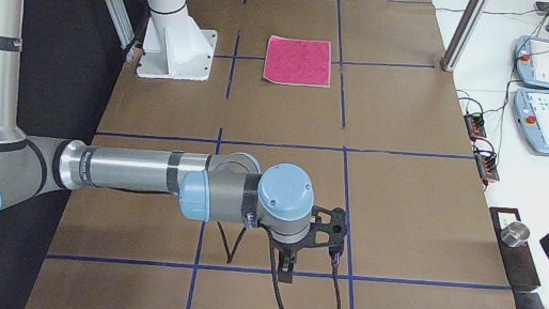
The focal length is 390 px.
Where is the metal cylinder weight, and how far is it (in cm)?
(514, 234), 108.1 cm
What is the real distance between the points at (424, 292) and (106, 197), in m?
0.898
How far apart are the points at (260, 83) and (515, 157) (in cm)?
91.1
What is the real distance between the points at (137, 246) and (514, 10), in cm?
189.5
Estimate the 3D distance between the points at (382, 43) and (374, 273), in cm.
91.2
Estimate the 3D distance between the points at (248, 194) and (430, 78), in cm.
109.8
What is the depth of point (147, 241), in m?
1.059
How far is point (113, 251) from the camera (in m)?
1.042
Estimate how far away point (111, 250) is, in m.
1.044
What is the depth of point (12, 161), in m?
0.608
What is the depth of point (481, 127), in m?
1.371
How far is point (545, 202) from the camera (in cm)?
124.3
